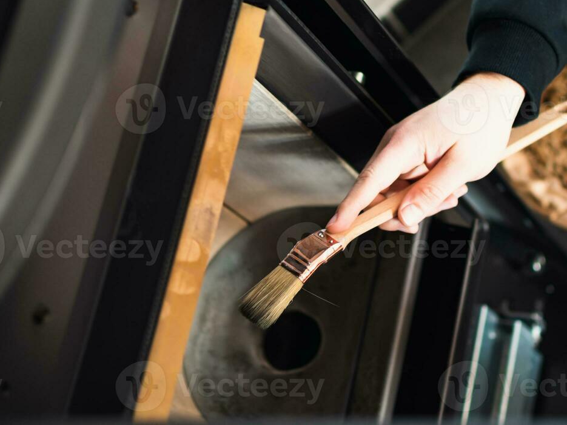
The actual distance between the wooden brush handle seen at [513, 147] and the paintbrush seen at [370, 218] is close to 0.163 metres.
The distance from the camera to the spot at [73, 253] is 0.590 metres.
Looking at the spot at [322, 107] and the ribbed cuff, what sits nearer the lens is the spot at [322, 107].
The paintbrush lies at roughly 0.736 metres from the camera.
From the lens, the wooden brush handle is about 0.835 metres away.
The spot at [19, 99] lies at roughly 0.441 metres from the camera.
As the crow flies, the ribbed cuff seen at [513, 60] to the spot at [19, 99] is 0.484 metres.
